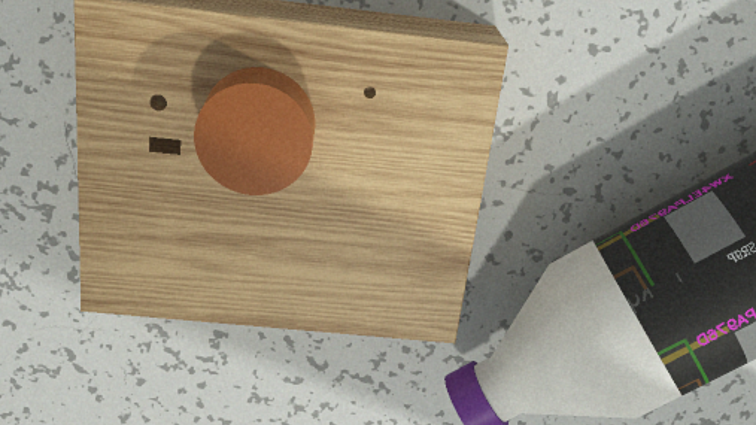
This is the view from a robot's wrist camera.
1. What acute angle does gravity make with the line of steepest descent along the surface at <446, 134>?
about 90 deg
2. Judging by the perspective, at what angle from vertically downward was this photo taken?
about 24 deg
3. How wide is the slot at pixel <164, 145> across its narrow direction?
about 0.2 in
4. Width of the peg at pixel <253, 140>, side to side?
about 1.6 in
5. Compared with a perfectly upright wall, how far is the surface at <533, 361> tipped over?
about 40 deg
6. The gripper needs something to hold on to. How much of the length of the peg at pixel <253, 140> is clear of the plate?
about 0.8 in
